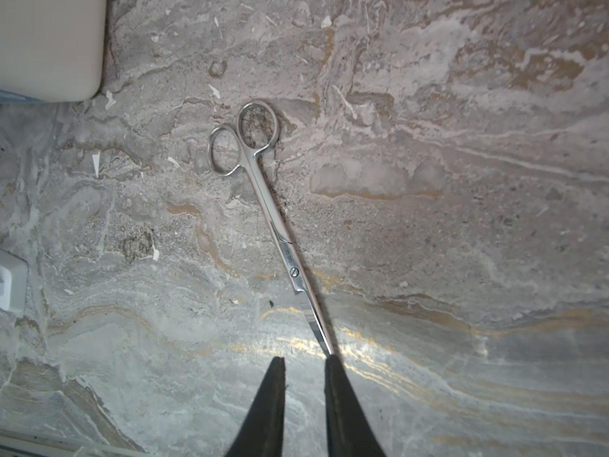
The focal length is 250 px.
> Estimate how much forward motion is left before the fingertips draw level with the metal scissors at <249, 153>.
~3.8 inches.
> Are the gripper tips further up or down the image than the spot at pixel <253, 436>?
Up.
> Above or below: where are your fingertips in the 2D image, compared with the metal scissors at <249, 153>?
Below.
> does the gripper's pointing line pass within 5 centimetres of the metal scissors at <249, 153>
No.
